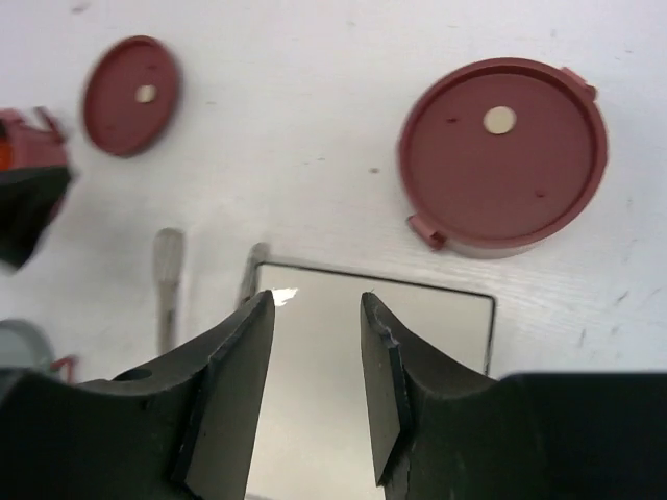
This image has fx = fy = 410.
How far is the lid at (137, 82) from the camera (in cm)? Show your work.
True size ≈ 14.2 cm
Edges: (104, 150), (158, 42)
Size in the image = √((158 − 104)² + (150 − 42)²) = 121 px
Distance = focal length × true size / size in the image = 410 × 14.2 / 121 = 48.1 cm
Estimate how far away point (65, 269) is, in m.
0.489
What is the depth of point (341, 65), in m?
0.421
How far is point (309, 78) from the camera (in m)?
0.430
